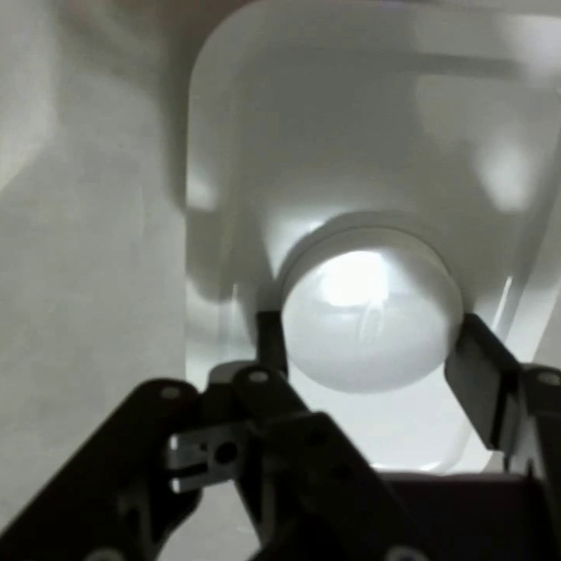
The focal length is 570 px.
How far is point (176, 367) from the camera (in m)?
0.341
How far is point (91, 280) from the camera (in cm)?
31.1
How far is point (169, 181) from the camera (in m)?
0.286
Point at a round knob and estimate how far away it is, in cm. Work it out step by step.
Pixel: (372, 310)
Endpoints: (282, 321), (461, 298)
Size in pixels = sqrt((461 - 282)^2 + (321 - 298)^2) = 180 px
Physical size: about 4.9 cm
Distance = focal length * physical size / size in pixels = 570 * 4.9 / 180 = 15.5 cm
